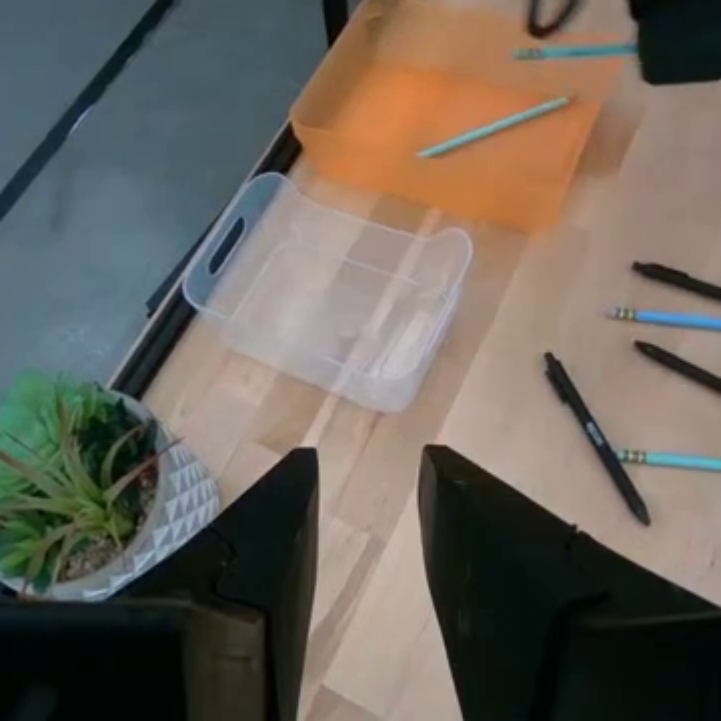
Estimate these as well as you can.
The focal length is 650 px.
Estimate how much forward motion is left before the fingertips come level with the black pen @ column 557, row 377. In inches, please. Approx. 14.6 inches
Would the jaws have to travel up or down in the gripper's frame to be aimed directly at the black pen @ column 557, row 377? Down
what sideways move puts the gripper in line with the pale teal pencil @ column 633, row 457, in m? Right: 0.225 metres
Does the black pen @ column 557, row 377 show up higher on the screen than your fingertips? Yes
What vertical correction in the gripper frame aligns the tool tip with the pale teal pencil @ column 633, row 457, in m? Down: 0.167 metres
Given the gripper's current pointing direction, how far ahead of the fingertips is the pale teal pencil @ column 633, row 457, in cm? Approx. 32.3 centimetres
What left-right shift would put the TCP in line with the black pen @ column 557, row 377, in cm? Right: 18.1 centimetres
